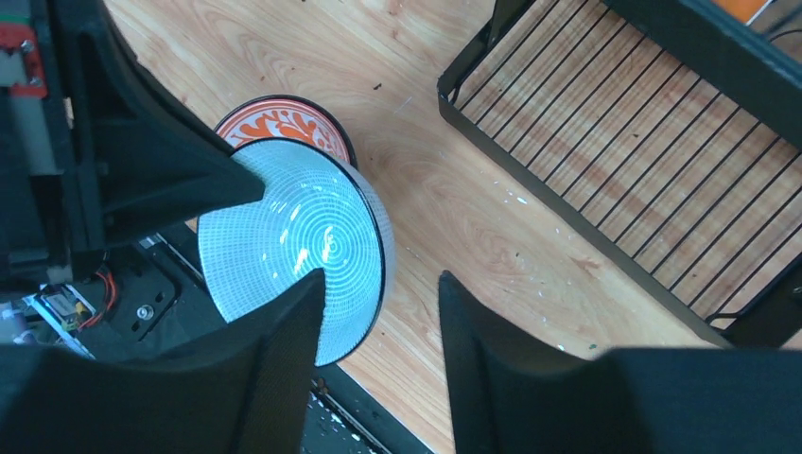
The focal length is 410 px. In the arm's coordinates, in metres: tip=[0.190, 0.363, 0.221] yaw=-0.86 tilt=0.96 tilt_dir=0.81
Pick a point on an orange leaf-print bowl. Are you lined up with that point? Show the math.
Orange leaf-print bowl: pixel (279, 115)
Where the gripper would land if lowered vertically: (390, 275)
Gap right in the image ≈ -0.105 m
Gap up in the image ≈ 0.117 m
Image right, in the arm's axes = (cos(yaw), sin(yaw)) = (cos(-0.86), sin(-0.86)) = (0.652, -0.758)
Image up, in the arm's axes = (-sin(yaw), cos(yaw)) = (0.758, 0.652)
Move = gap right · image right + gap up · image up = -0.105 · (0.652, -0.758) + 0.117 · (0.758, 0.652) = (0.020, 0.156) m
Goal = tip + move = (0.190, 0.363) + (0.020, 0.156) = (0.210, 0.519) m
Distance to move = √(0.020² + 0.156²) = 0.157 m
Lined up (within 0.02 m)? 0.157 ≥ 0.02, so no
